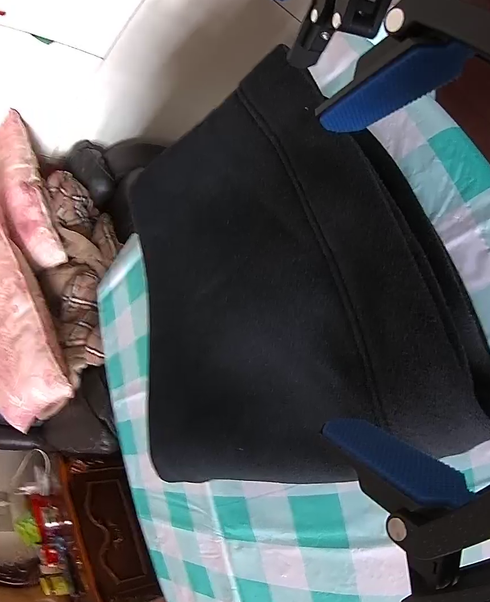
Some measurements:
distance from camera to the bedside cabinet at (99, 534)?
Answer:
86.3 centimetres
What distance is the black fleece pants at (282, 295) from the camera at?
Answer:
23.0 centimetres
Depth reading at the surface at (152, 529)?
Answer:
45.4 centimetres
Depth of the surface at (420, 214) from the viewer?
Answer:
20.6 centimetres
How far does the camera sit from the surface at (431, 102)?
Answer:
21.8 centimetres
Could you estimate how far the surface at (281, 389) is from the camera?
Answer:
23.8 centimetres
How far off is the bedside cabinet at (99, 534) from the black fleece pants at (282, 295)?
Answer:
108.6 centimetres
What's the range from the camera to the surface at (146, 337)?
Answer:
48.8 centimetres
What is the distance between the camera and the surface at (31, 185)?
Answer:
77.6 centimetres
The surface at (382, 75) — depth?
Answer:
7.0 centimetres
